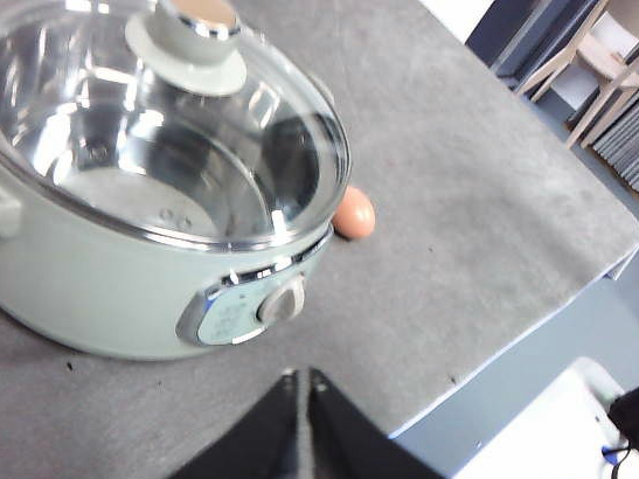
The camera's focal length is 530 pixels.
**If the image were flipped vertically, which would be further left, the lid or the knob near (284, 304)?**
the lid

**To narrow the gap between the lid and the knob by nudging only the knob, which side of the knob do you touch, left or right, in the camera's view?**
right

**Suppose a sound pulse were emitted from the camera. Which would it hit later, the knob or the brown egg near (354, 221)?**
the brown egg

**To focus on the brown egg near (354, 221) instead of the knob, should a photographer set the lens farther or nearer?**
farther

